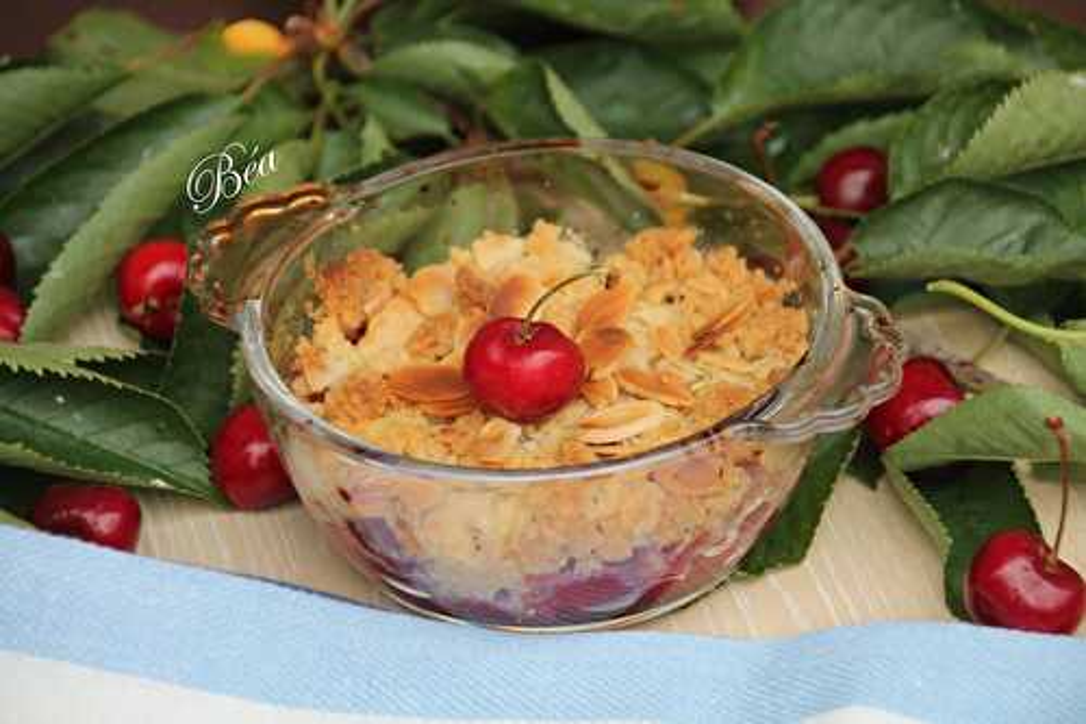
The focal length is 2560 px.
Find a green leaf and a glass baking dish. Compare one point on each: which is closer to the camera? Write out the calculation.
Green leaf: pixel (118, 229), depth ≈ 57.4 cm
Glass baking dish: pixel (544, 512), depth ≈ 46.3 cm
Depths: 46.3 < 57.4
Closer: glass baking dish
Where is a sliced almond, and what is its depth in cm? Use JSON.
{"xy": [620, 422], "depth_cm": 49.4}
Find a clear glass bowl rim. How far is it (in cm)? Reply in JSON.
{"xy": [591, 470], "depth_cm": 45.6}
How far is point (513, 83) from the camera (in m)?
0.607
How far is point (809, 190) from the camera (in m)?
0.609
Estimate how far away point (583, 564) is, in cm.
47.3
